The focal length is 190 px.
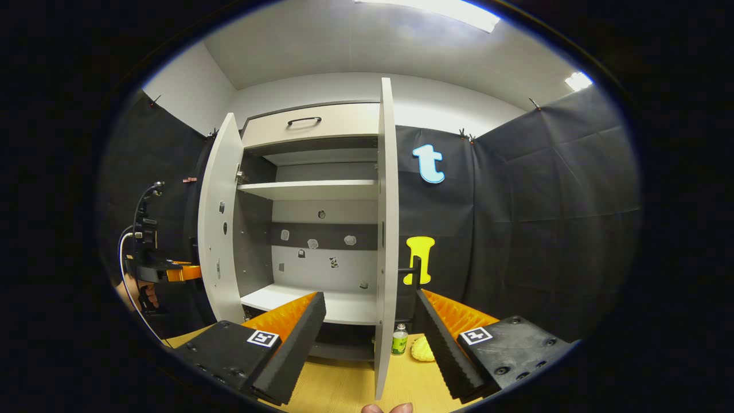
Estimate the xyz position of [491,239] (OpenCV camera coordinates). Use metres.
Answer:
(0.611, 0.161, 0.767)

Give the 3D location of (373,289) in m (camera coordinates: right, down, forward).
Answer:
(0.021, 0.350, 0.671)

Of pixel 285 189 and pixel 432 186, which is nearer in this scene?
pixel 285 189

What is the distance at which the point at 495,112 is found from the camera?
1.388 metres

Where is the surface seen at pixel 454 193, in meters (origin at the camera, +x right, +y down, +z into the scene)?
(0.436, -0.100, 0.862)

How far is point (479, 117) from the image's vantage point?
1285mm

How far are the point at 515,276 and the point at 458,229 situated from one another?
403 millimetres

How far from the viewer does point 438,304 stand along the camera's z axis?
0.111 metres

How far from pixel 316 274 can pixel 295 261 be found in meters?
0.107

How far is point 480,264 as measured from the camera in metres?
0.771

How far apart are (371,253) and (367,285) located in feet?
0.497

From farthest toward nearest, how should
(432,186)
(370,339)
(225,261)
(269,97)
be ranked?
(269,97) > (432,186) > (370,339) > (225,261)

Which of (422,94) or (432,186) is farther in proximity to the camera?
(422,94)

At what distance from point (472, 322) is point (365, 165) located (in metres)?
0.713

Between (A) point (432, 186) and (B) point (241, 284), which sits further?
(A) point (432, 186)

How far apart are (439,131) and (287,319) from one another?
1.229 m

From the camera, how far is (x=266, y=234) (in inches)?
25.92

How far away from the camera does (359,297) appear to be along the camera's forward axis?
61.1 centimetres

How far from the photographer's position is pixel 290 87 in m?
1.316

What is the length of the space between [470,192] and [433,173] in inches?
9.34

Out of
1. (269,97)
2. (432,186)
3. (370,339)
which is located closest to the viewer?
(370,339)

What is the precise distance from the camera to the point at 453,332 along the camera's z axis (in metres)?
0.072

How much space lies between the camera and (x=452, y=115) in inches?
48.59
